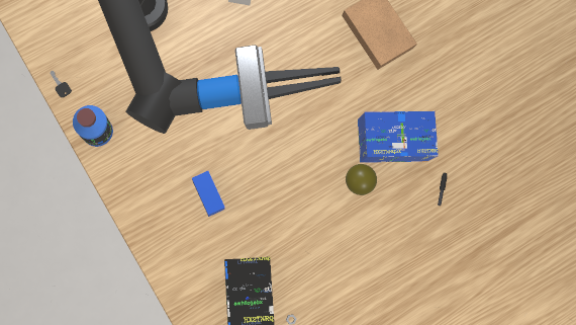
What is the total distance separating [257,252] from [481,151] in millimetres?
464

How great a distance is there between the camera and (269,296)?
119.8 cm

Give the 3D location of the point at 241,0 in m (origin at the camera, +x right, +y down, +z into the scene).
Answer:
(-0.089, -0.307, 1.327)

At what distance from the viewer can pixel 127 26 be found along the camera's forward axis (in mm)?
1063

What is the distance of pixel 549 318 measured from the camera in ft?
4.311

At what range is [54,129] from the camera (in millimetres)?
2082

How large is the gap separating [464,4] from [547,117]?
0.270 m

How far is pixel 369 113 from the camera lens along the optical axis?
4.172 feet

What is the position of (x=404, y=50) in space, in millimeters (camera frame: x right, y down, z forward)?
(219, -211, 1334)

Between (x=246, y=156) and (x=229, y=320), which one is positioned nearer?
(x=229, y=320)

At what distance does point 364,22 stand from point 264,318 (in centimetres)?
57.4

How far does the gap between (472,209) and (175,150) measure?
56.0cm

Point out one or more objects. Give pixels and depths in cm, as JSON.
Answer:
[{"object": "bottle", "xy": [92, 126], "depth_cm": 117.6}, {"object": "block", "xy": [208, 193], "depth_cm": 123.8}, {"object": "box", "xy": [251, 319], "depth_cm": 118.9}]

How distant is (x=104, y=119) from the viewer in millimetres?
1197

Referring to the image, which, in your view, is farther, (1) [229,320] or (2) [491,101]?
(2) [491,101]

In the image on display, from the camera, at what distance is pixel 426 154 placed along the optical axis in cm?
127.1

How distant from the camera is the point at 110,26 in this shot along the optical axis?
1071 mm
